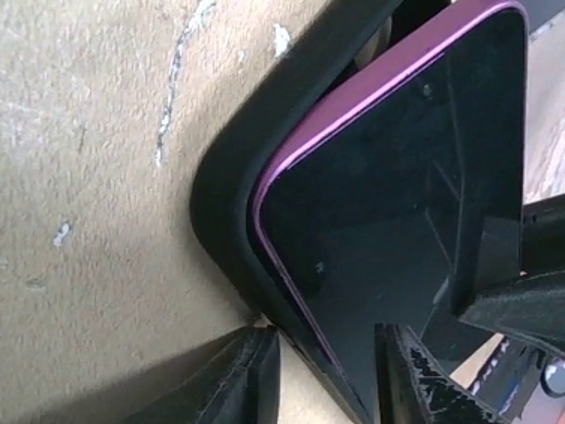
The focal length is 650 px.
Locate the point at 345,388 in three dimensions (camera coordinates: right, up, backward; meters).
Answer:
(0.017, -0.047, -0.169)

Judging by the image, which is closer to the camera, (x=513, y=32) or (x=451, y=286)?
(x=513, y=32)

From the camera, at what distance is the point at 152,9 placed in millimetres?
98

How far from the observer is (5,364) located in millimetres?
99

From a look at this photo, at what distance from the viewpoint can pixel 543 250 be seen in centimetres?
20.2

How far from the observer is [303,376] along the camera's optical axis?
0.177 metres

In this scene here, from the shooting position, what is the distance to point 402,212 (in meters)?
0.146

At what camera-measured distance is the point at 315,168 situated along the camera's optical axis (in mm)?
121

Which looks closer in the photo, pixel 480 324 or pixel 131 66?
pixel 131 66

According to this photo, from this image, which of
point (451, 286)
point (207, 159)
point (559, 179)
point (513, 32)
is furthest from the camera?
point (559, 179)

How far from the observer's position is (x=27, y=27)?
0.084 metres

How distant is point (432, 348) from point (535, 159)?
0.478 feet

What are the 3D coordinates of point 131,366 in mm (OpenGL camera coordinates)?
(-27, -28, -121)

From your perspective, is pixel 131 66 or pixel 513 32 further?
pixel 513 32

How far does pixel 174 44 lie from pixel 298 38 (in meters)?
0.031

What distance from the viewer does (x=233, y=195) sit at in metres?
0.113

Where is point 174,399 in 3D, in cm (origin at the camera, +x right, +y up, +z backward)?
(-1.6, -2.8, -9.8)

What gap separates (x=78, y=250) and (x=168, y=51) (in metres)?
0.033

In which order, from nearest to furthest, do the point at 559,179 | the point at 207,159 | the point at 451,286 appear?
1. the point at 207,159
2. the point at 451,286
3. the point at 559,179

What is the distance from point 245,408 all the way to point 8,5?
0.067 metres

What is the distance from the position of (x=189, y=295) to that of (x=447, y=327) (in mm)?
92

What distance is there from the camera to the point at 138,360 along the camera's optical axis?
0.122 metres

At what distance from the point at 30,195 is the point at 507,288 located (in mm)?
137
